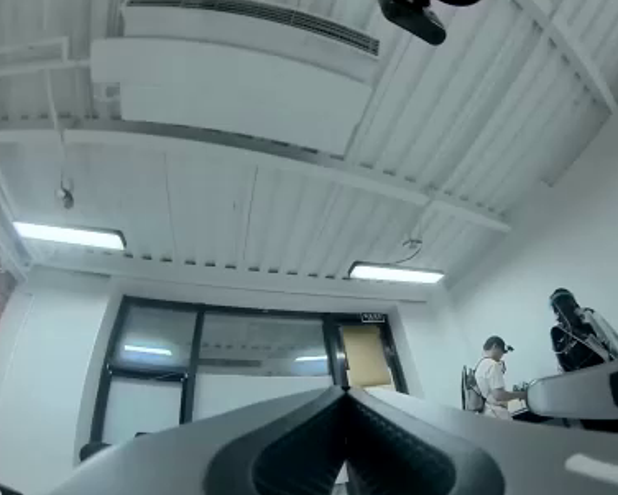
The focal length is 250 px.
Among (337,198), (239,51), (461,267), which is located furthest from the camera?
(461,267)

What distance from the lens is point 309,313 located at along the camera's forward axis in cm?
333.7

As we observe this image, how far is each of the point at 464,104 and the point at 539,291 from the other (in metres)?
2.124

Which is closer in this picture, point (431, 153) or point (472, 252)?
point (431, 153)

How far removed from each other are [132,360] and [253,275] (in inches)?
65.23

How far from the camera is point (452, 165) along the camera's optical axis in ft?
6.628

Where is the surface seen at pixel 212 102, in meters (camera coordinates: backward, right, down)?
(-1.305, -0.562, -0.827)

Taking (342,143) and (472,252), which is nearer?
(342,143)

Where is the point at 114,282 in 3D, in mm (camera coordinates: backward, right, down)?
(-2459, -2202, 348)

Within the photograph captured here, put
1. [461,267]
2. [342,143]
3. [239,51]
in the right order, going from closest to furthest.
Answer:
1. [239,51]
2. [342,143]
3. [461,267]

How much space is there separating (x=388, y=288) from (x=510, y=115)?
259.9 centimetres

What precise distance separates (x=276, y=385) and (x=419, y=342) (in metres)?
1.944

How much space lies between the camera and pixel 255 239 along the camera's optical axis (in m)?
2.592

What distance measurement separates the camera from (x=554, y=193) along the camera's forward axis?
77.47 inches

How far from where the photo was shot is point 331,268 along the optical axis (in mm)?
3051

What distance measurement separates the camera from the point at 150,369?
2.238 m

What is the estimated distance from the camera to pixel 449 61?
139.0cm

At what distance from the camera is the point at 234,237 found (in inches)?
100.48

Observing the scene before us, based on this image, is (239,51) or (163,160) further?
(163,160)

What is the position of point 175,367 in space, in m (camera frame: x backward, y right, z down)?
(-2.345, -1.455, 1.241)

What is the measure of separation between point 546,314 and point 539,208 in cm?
123.3

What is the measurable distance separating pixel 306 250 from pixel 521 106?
256.4 centimetres

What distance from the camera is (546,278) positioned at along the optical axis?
6.407ft
